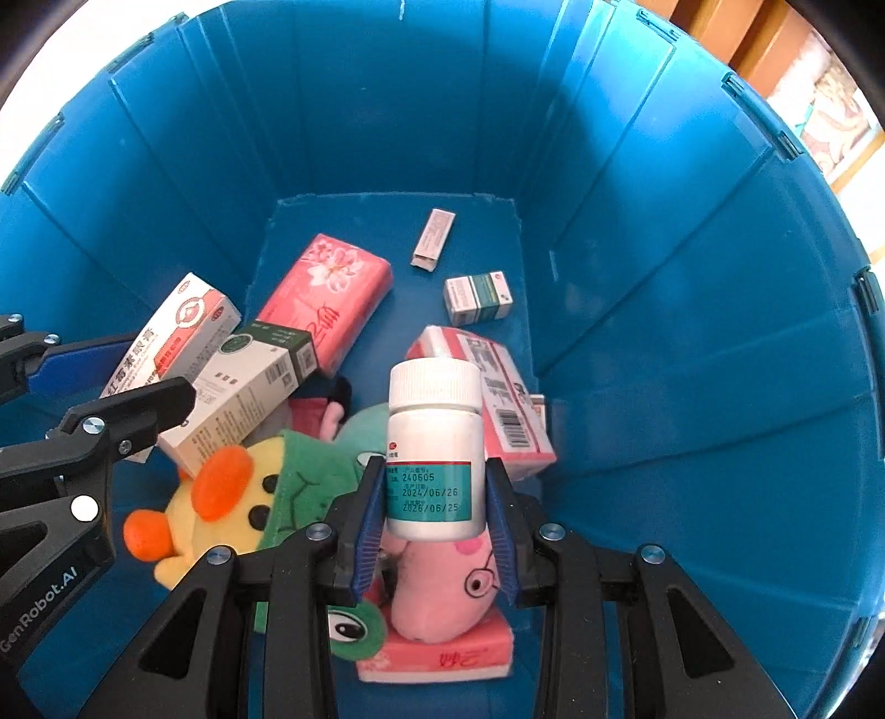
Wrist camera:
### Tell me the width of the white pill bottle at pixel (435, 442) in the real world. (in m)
~0.030 m

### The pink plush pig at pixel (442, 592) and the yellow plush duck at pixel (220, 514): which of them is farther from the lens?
the pink plush pig

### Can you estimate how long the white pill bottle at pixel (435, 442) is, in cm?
~5.5 cm

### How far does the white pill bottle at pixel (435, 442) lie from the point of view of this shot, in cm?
~9.9 cm

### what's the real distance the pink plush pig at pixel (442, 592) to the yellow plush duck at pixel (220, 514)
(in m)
~0.137 m

